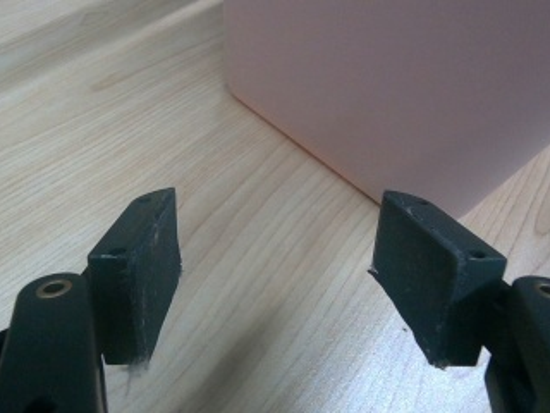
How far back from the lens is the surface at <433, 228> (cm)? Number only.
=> 8.5
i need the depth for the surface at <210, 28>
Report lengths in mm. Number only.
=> 248
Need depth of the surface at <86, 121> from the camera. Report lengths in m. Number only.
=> 0.192
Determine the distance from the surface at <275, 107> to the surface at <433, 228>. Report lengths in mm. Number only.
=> 128
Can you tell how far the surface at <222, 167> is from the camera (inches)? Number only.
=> 7.4
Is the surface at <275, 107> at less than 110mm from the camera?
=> Nope
